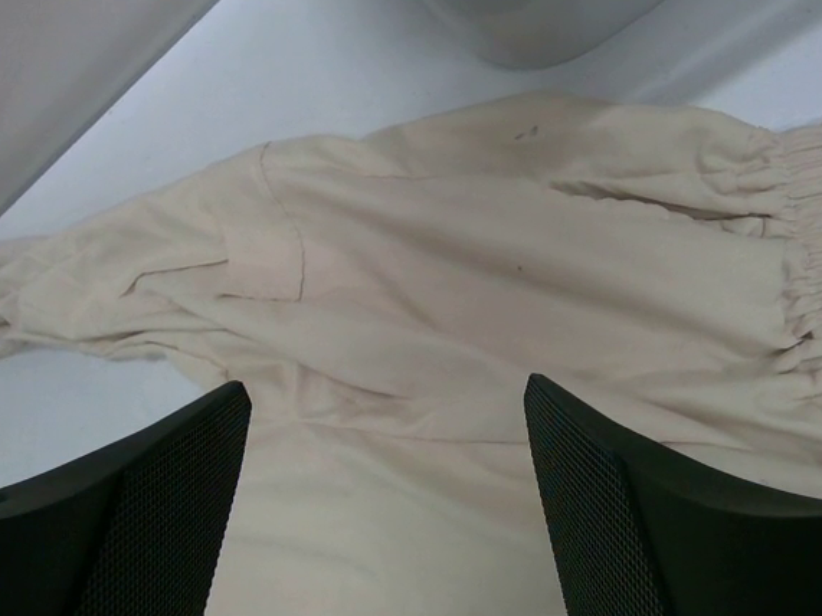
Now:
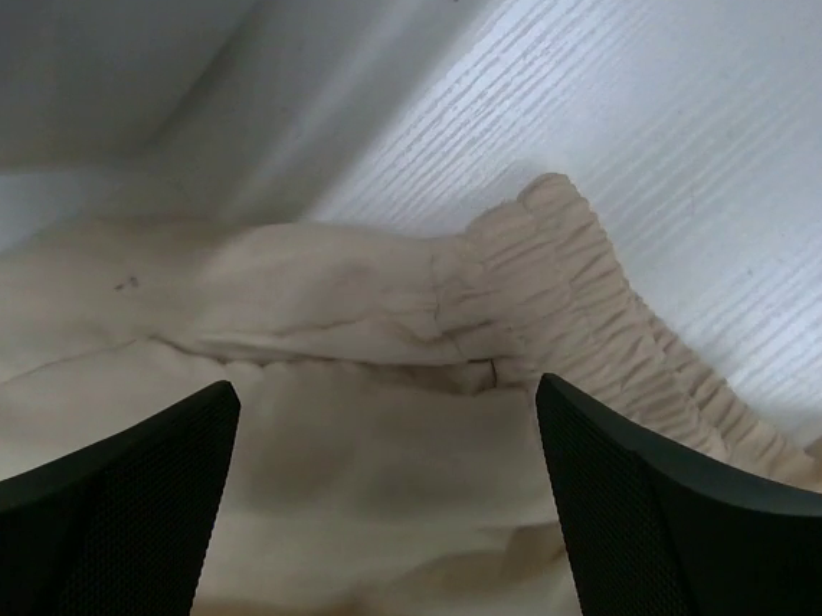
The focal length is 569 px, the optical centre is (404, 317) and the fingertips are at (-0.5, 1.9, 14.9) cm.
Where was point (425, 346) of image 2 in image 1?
[720, 197]
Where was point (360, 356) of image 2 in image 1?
[669, 199]
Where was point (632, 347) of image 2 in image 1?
out of view
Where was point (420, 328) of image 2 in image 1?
[721, 184]
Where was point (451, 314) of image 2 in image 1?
[748, 178]
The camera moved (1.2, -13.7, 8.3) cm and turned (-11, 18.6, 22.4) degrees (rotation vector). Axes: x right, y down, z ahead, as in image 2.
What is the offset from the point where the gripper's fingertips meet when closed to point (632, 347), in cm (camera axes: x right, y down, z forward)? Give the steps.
Same point in image 1: out of view, so can't triangulate
Depth: about 17.2 cm
Right of the camera = (x - centre x) * depth / focal length = (632 - 404) * 17.2 / 569 = 6.9 cm
Down from the camera = (y - centre y) * depth / focal length = (347 - 317) * 17.2 / 569 = 0.9 cm
From the fingertips = (right, down, depth) - fingertips = (6.9, 0.9, 17.2) - (-0.5, 1.9, 14.9) = (7.4, -1.0, 2.3) cm
Would the fingertips close on that exact spot? no
